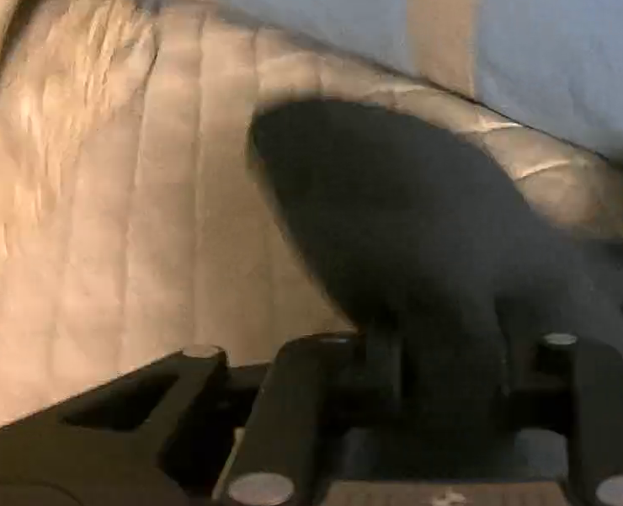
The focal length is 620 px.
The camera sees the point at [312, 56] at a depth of 0.412m.
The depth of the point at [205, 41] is 0.467m.
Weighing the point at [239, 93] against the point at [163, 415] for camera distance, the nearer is the point at [163, 415].
